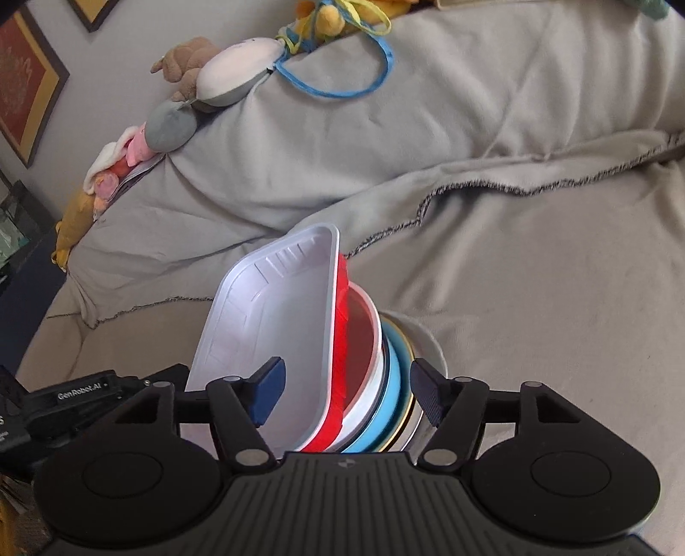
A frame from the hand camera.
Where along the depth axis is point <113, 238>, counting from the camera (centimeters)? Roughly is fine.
78 cm

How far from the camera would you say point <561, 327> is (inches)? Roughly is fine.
10 in

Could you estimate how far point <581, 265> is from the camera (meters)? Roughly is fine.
0.27 m

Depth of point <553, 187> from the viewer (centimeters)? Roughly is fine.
35 cm

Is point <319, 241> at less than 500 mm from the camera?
yes

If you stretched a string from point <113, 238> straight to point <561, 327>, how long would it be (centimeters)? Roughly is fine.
108 cm

